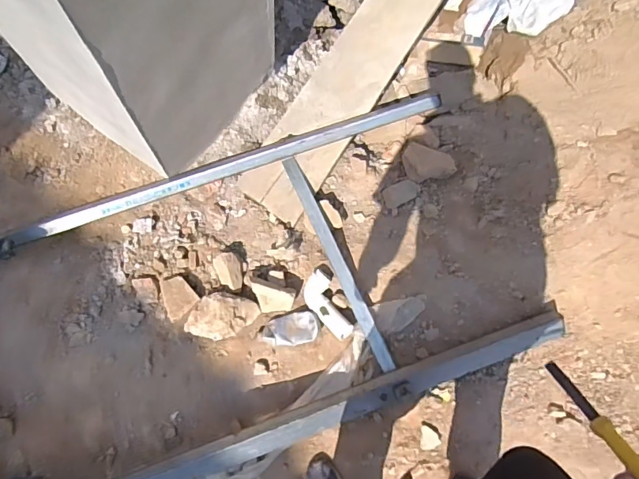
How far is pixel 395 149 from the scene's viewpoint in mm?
1537

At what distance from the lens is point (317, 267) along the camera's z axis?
4.337ft

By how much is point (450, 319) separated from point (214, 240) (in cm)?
69.8

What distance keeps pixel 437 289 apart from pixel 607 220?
49.0cm

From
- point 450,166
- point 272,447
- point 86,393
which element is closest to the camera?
point 272,447

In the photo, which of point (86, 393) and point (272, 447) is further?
point (86, 393)

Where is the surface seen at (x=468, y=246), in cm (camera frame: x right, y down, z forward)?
(42.1, 1.8, 133.3)

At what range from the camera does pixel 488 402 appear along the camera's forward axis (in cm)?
121.8

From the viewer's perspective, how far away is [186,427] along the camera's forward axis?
1.218 metres

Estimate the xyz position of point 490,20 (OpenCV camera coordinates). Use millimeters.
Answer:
(662, -852, 1786)

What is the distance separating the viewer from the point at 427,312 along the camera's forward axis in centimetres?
128.7

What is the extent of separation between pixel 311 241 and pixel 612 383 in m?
0.857

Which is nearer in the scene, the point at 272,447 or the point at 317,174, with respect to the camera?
the point at 272,447

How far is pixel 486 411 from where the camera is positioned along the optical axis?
1.213m

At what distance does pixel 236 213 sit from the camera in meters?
1.379

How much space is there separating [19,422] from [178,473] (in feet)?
1.514

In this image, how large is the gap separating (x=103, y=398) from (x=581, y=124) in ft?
5.120

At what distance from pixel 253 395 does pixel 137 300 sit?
414 mm

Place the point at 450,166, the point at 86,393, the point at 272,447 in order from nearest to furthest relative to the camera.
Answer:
1. the point at 272,447
2. the point at 86,393
3. the point at 450,166

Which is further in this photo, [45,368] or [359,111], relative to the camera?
[359,111]

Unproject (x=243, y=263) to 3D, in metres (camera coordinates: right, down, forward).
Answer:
(-0.221, 0.070, 1.335)

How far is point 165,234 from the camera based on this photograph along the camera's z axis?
1324 millimetres

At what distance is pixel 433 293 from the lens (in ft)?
4.265
